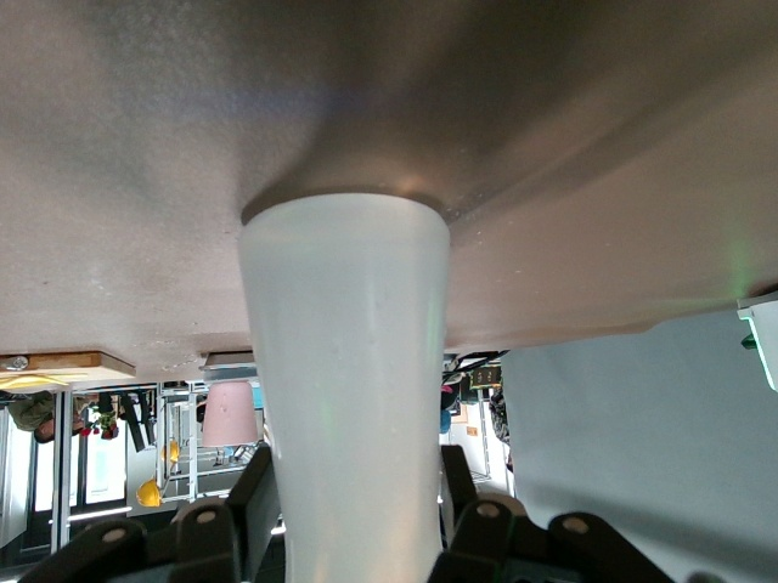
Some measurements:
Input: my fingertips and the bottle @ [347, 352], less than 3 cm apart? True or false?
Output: false
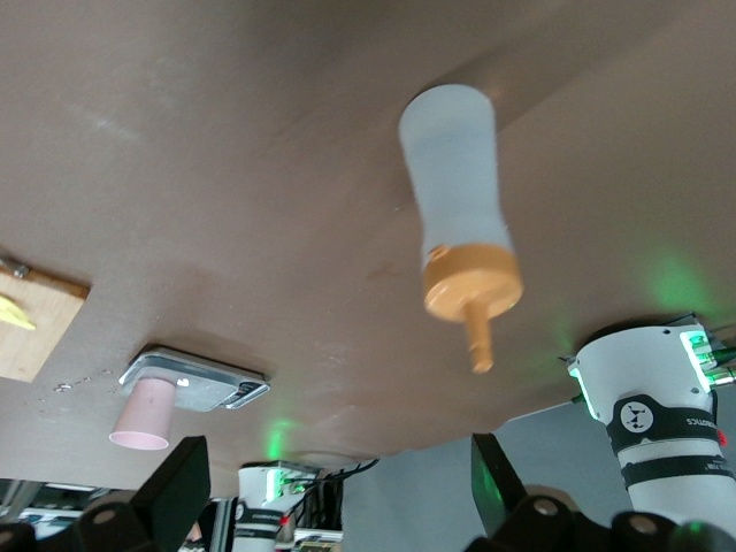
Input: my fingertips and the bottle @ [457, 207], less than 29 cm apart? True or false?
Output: true
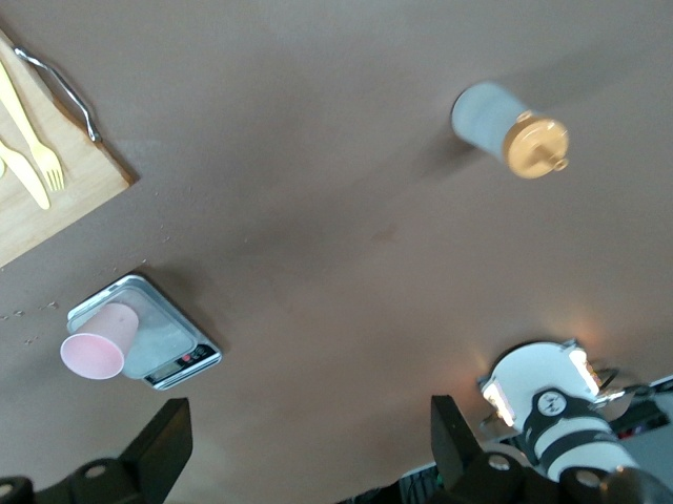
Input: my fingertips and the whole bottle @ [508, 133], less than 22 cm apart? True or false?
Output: false
